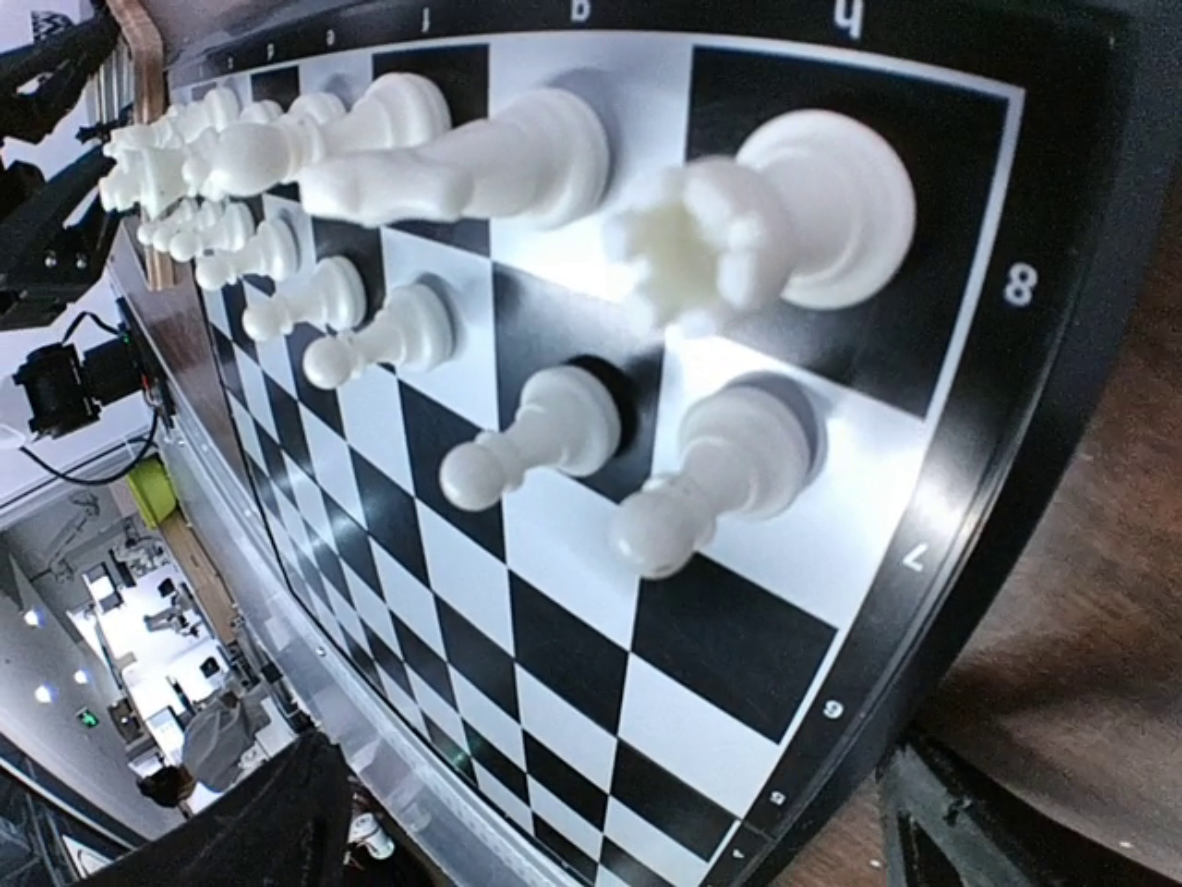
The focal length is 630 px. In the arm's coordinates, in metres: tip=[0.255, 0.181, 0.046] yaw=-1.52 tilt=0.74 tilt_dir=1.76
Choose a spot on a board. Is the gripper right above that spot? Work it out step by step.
Board: at (654, 729)
Where the gripper would land: (699, 688)
Error right in the picture: about -0.009 m
Error up in the picture: about -0.023 m
Picture right, in the arm's axes = (cos(yaw), sin(yaw)) = (cos(-1.52), sin(-1.52)) = (0.051, -0.999)
Picture up, in the arm's axes = (-sin(yaw), cos(yaw)) = (0.999, 0.051)
Move = error right * picture right + error up * picture up = -0.009 * (0.051, -0.999) + (-0.023) * (0.999, 0.051) = (-0.023, 0.008) m
Target = tip + move = (0.255, 0.181) + (-0.023, 0.008) = (0.232, 0.189) m
Length of the move = sqrt((-0.023)^2 + 0.008^2) = 0.024 m
Lined up (within 0.02 m)? 0.024 >= 0.02, so no
